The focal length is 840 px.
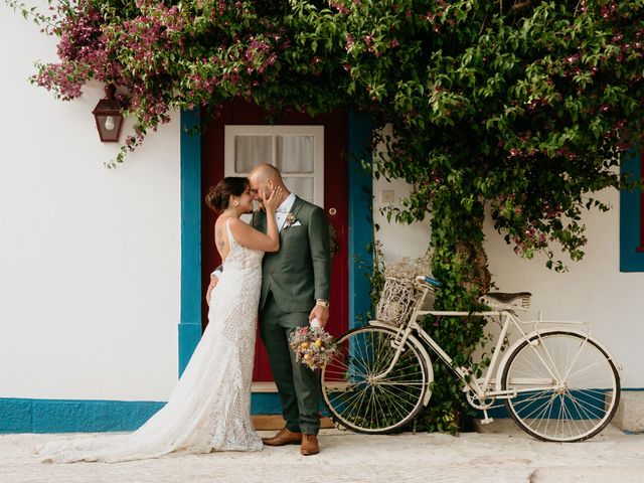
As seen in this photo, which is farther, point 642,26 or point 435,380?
point 435,380

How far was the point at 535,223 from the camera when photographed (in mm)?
6152

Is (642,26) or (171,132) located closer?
(642,26)

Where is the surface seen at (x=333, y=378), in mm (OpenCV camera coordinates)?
(94, 1114, 6824)

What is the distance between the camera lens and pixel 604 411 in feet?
21.9

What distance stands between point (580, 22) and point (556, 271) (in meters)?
2.09

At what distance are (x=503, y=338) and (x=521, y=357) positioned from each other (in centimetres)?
38

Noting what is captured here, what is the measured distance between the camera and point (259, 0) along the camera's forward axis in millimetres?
5789

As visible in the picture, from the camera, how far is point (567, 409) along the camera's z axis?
22.0 ft

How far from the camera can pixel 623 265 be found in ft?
22.5

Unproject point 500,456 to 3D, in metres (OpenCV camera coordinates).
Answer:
(1.24, 1.49, 5.83)

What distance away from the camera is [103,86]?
6605 mm

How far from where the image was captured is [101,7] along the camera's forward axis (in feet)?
20.2

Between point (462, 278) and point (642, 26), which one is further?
point (462, 278)

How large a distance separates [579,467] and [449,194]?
2.03m

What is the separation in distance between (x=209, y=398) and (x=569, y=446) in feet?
8.51

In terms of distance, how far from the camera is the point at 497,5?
18.2 ft

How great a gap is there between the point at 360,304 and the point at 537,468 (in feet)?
6.25

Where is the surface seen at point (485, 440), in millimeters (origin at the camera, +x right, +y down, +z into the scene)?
(1214, 1475, 6246)

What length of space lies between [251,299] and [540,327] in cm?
242

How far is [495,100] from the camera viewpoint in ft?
18.0
